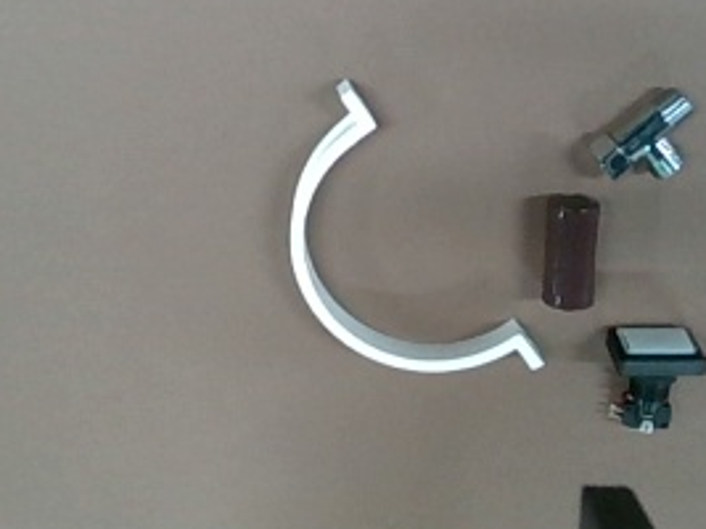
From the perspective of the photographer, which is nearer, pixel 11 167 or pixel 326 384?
pixel 11 167

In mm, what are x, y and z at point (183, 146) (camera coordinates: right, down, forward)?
(-96, -67, 577)

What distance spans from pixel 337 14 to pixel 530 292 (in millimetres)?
199

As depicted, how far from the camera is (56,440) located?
2.109 feet

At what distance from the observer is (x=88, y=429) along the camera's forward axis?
641 millimetres

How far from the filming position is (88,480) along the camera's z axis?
653 millimetres

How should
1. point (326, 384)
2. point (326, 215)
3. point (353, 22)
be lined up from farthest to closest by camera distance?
point (326, 384), point (326, 215), point (353, 22)

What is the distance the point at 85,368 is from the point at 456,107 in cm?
27.2

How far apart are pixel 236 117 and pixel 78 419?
8.45 inches

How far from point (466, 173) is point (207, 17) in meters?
0.170

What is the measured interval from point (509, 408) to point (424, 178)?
156 mm

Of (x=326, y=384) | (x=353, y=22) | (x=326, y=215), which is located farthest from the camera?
(x=326, y=384)

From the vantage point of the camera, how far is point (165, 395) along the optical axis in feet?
2.077

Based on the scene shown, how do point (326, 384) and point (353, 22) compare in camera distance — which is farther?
point (326, 384)

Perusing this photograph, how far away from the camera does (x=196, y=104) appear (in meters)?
0.569

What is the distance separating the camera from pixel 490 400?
25.09 inches

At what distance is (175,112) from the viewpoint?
570 millimetres

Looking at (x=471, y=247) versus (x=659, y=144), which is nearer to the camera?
(x=659, y=144)

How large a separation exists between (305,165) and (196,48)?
0.293 ft

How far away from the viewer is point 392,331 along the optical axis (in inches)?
24.41

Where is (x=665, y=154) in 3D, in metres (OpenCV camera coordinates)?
(0.173, -0.062, 0.567)

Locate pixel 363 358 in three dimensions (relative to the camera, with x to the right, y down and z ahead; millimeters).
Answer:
(6, 55, 626)

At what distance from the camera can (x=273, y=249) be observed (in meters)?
0.601
